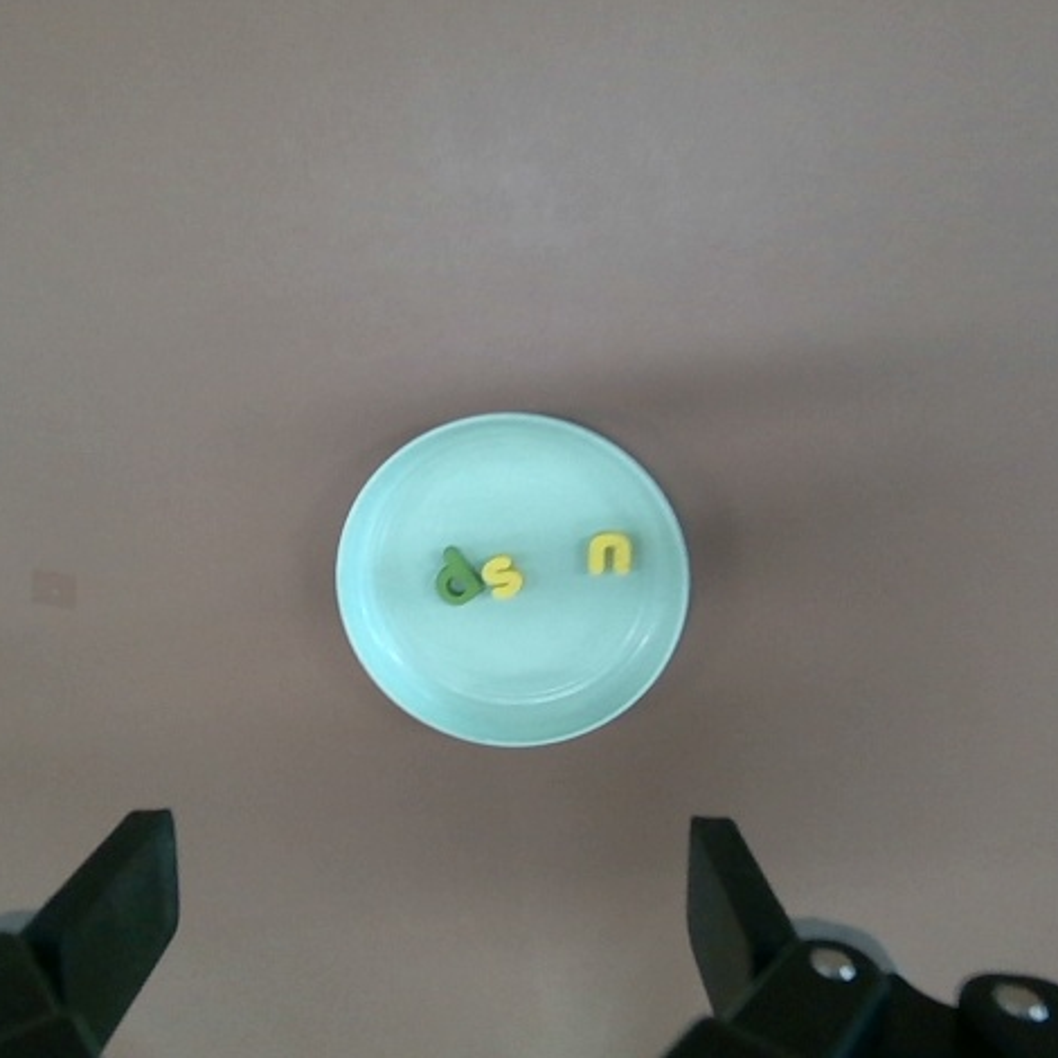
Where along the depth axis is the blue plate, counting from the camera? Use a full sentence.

From the viewpoint of this photo, the blue plate is 20.7 in away.

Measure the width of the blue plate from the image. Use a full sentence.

Edge to edge, the blue plate spans 7.9 in.

